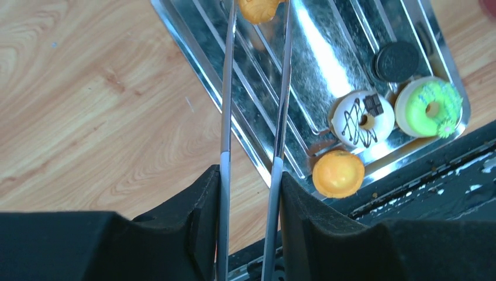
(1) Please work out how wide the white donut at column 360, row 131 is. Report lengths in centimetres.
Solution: Maybe 6.8 cm.
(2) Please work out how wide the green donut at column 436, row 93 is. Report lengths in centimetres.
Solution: Maybe 6.1 cm.
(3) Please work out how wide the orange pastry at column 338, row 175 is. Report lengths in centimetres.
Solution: Maybe 6.1 cm.
